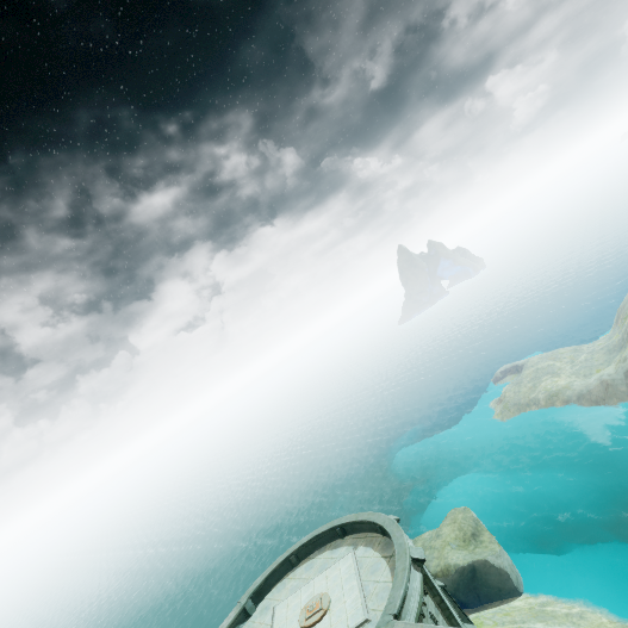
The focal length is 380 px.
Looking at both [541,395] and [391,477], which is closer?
[541,395]

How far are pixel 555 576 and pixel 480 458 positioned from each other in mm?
20874

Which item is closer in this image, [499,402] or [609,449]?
[609,449]

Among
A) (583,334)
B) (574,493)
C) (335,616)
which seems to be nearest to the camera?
(335,616)

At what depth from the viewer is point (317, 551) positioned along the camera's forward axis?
25886 mm

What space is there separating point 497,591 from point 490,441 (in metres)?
23.9

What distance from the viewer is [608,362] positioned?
44.2 m

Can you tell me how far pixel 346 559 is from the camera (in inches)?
902

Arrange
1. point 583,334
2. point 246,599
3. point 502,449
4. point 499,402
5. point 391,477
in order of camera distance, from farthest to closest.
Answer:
point 583,334 → point 391,477 → point 499,402 → point 502,449 → point 246,599

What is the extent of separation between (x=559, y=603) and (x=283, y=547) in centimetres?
6238

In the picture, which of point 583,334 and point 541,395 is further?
point 583,334

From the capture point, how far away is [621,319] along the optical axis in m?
48.9

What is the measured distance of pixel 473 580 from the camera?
27.1 m

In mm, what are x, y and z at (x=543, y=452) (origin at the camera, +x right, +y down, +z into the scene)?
(25019, 14988, 41962)

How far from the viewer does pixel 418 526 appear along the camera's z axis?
44.9 m

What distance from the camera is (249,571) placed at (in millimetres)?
73613

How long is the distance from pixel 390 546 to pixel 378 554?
2.62 ft

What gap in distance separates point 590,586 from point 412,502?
28.5 m

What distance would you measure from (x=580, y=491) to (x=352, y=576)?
2603cm

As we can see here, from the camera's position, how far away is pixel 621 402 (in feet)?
124

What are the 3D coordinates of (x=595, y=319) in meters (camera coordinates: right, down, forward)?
(57.75, 1.20, 78.14)

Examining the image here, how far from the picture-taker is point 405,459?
60494mm

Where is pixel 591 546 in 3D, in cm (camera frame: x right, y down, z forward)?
(2108, 1759, 2956)
